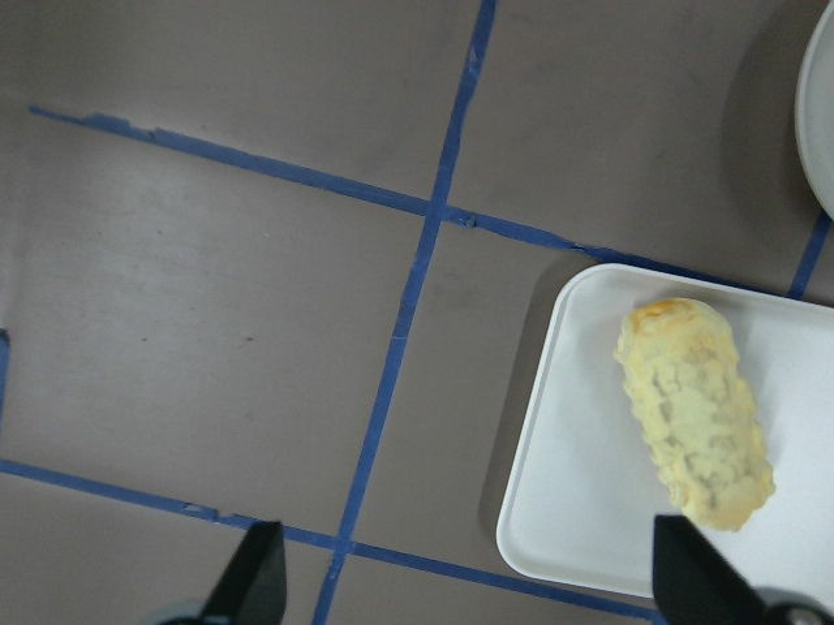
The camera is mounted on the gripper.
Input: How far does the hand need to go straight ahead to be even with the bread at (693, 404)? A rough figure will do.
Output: 19 centimetres
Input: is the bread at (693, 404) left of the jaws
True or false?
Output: false
